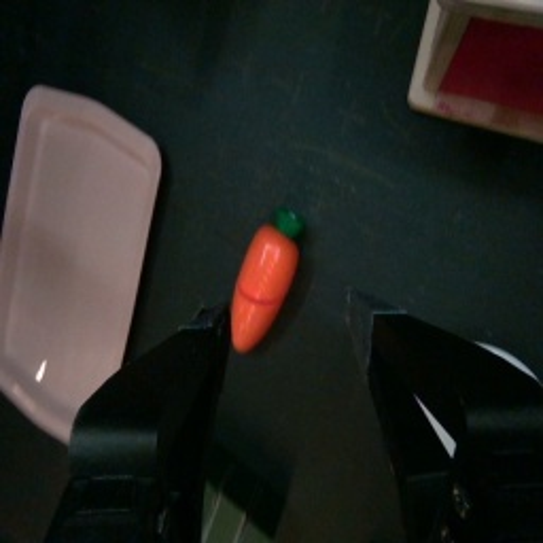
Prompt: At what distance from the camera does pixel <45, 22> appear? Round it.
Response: 31 centimeters

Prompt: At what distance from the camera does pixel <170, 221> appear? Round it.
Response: 28 centimeters

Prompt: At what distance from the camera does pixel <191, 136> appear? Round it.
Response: 27 centimeters

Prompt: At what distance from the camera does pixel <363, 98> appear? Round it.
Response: 23 centimeters

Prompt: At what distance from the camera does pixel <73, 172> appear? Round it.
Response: 33 centimeters

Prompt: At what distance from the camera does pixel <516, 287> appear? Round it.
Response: 20 centimeters

